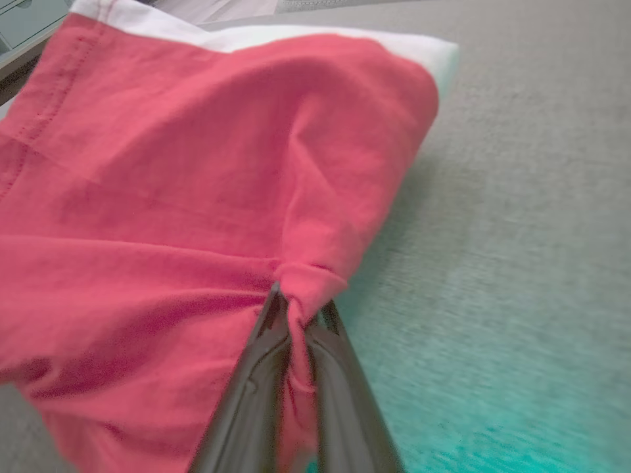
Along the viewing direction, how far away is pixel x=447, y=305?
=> Depth: 3.9 inches.
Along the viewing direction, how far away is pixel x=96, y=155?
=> Depth: 4.7 inches.
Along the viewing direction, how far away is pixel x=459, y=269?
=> Depth: 4.1 inches.
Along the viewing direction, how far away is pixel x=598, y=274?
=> Depth: 3.8 inches.
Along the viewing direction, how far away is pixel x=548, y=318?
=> Depth: 3.6 inches.
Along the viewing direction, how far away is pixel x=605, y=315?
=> Depth: 3.5 inches.
